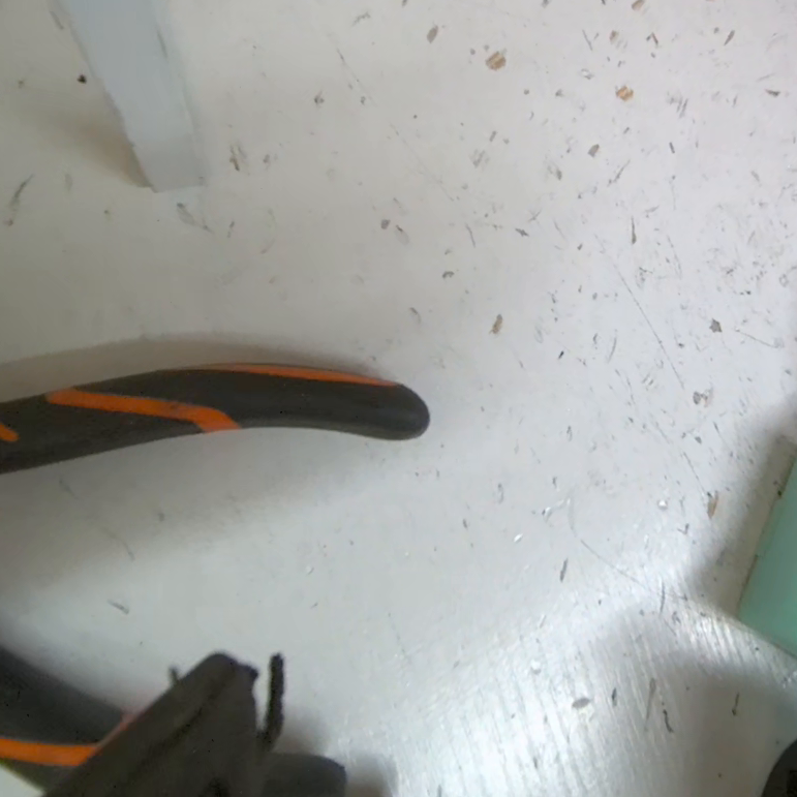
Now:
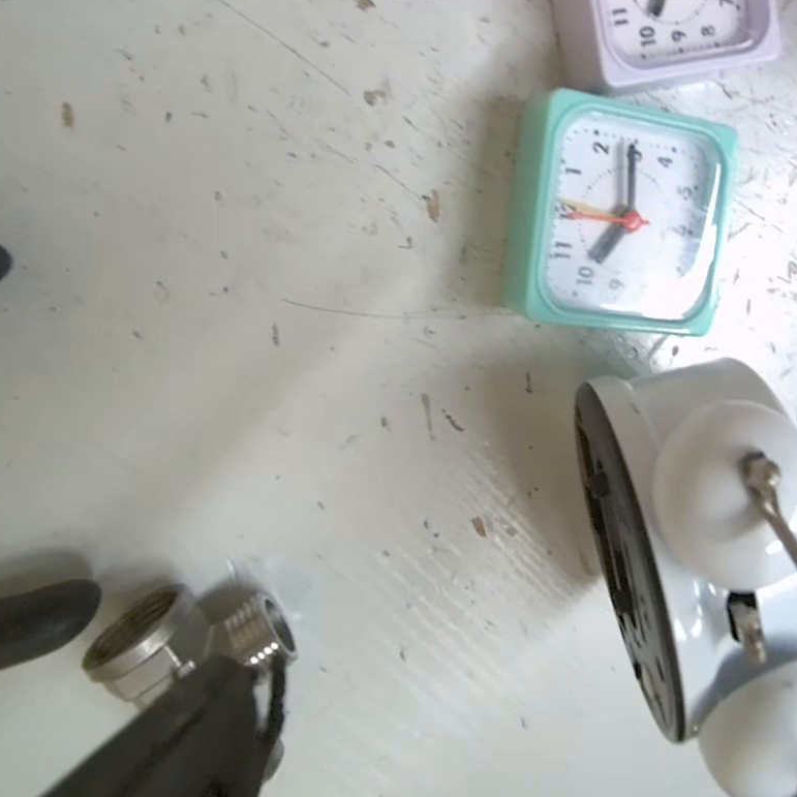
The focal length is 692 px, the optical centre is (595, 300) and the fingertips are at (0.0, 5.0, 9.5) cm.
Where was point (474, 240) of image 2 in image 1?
[732, 547]
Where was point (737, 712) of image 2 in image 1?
out of view
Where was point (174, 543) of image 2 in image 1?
[404, 748]
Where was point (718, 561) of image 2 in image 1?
out of view
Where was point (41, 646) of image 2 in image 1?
out of view
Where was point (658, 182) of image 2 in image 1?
out of view
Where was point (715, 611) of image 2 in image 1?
out of view
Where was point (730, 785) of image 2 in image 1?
out of view
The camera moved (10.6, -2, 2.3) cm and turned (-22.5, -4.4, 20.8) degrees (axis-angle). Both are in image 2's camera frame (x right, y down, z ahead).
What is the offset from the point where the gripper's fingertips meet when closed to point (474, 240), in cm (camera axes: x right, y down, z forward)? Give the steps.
Same point in image 1: (732, 547)
Lens distortion: small
Without the rotation = (732, 547) rotated by (22.5, 4.4, -20.8) degrees = (809, 201)
Disparity in x = 809 - 474 = 335 px
Pixels from centre = 809 - 595 = 214 px
Depth = (focal length * move right - pixels from centre * move ahead) / disparity = (692 * 10.6 - 214 * 2.3) / 335 = (7335.2 - 492.2) / 335 = 6843 / 335 = 20.4 cm
Right of the camera = (x - centre x) * depth / focal length = (474 - 595) * 20.4 / 692 = -3.6 cm
Down from the camera = (y - centre y) * depth / focal length = (240 - 300) * 20.4 / 692 = -1.8 cm
Offset = (right, down, depth) - fingertips = (-3.6, -1.8, 20.4) - (0.0, 5.0, 9.5) = (-3.6, -6.8, 10.9) cm
Between the fingers? no
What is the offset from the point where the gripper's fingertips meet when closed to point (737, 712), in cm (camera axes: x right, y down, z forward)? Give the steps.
Same point in image 1: out of view, so can't triangulate
Depth by eye: about 14.1 cm
Right of the camera: about 2.9 cm
Down from the camera: about 7.9 cm
Offset = (right, down, depth) - fingertips = (2.9, 7.9, 14.1) - (0.0, 5.0, 9.5) = (2.9, 2.9, 4.6) cm
Between the fingers? no
